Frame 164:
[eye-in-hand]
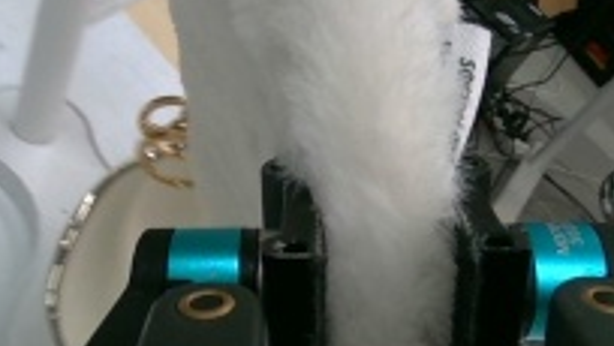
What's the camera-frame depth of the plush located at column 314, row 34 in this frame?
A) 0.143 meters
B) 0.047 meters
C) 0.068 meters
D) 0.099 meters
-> D) 0.099 meters
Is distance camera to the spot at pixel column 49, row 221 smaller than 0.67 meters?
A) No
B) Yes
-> B) Yes
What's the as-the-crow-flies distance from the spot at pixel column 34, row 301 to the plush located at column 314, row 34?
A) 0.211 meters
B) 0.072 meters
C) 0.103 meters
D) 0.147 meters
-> A) 0.211 meters
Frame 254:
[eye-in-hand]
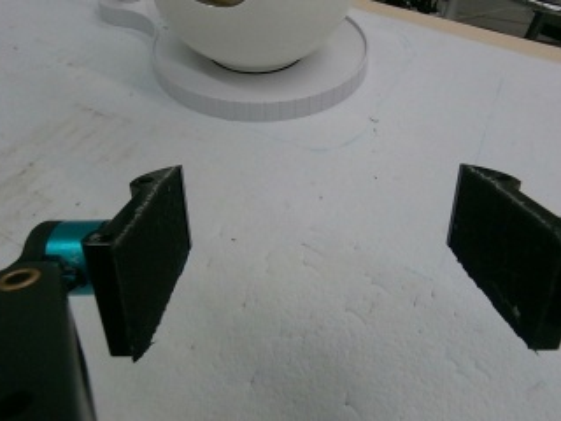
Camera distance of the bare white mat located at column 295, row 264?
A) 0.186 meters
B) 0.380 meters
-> A) 0.186 meters
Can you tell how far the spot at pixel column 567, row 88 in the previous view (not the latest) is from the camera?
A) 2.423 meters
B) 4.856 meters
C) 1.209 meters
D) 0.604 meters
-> A) 2.423 meters
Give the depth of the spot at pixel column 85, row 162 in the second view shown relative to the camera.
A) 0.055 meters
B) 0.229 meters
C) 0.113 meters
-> B) 0.229 meters
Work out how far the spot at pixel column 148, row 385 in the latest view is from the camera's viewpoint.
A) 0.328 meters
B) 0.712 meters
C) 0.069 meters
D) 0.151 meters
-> D) 0.151 meters
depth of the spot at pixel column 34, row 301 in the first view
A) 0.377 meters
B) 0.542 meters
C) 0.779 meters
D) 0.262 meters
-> D) 0.262 meters
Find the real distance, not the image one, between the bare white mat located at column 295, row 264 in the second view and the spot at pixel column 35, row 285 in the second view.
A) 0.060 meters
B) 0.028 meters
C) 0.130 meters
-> C) 0.130 meters
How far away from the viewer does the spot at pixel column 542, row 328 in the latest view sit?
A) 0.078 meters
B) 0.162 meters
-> A) 0.078 meters
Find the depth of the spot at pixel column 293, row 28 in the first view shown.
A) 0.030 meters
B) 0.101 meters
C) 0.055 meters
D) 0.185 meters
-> B) 0.101 meters
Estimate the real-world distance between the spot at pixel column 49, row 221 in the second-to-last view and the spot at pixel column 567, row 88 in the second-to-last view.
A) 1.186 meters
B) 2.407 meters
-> B) 2.407 meters
